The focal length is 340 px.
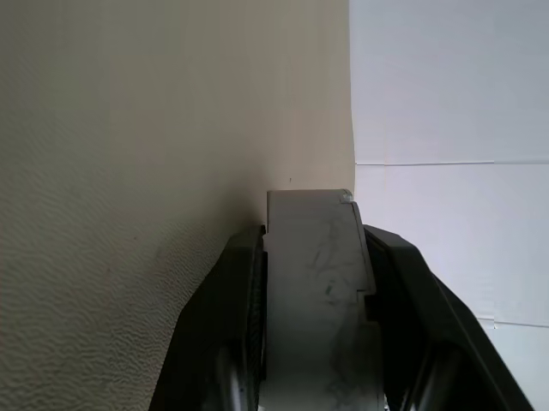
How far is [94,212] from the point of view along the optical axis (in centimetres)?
6.5

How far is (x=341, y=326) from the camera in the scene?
0.067 m

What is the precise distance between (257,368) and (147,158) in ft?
0.169

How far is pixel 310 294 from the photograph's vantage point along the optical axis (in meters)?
0.072

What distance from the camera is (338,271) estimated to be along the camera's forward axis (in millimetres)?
75

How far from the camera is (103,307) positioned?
0.217 feet

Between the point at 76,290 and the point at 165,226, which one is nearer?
the point at 76,290

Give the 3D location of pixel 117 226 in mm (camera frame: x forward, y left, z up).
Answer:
(69, 32, -4)

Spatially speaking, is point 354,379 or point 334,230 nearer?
point 354,379

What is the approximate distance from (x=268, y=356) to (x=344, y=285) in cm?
2.1

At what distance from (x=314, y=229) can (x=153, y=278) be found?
40 millimetres

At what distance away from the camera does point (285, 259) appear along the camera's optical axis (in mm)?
77

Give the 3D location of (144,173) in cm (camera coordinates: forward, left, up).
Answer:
(7.7, 2.9, 0.8)

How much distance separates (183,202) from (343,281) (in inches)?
1.77

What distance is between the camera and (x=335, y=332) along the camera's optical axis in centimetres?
6.7

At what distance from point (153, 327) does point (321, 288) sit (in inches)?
1.55

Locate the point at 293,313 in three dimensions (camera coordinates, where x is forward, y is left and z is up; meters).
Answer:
(0.070, -0.004, -0.022)

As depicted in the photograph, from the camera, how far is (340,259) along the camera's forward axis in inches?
3.02

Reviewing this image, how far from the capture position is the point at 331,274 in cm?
7.4
